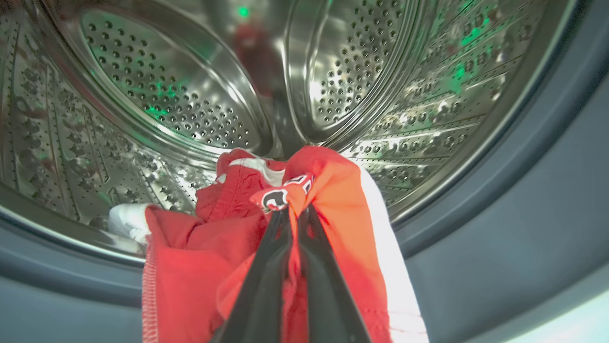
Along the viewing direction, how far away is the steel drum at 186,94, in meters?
0.376 m
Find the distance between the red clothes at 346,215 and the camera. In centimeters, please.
10.4 cm
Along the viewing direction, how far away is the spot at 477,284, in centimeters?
10.9 cm
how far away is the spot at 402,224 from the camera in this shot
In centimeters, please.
16.0 cm
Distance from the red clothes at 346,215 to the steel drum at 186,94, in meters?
0.369 m
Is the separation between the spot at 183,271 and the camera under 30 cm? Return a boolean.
true
